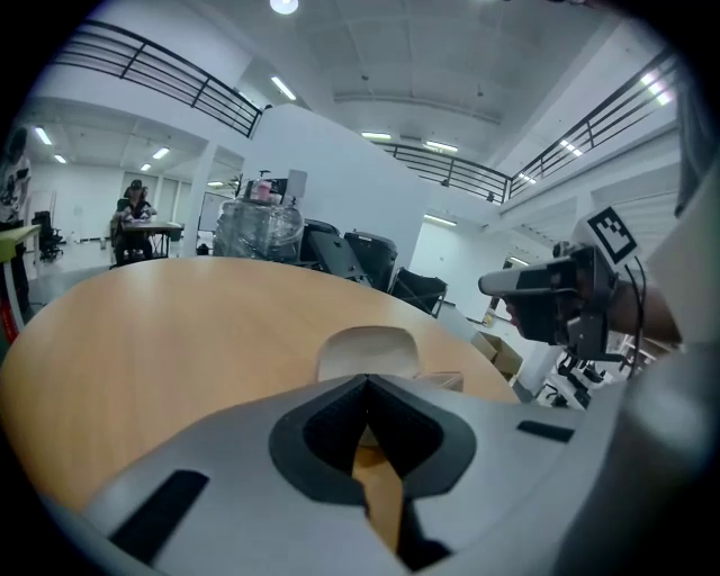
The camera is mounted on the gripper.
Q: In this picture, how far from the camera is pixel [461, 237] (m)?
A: 4.301 m.
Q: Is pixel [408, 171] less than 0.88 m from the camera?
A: Nope.
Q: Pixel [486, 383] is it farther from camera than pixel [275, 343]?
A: Yep.
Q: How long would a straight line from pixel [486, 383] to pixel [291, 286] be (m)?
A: 0.545 m.
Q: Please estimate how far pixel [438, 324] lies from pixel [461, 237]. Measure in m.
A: 4.810 m.
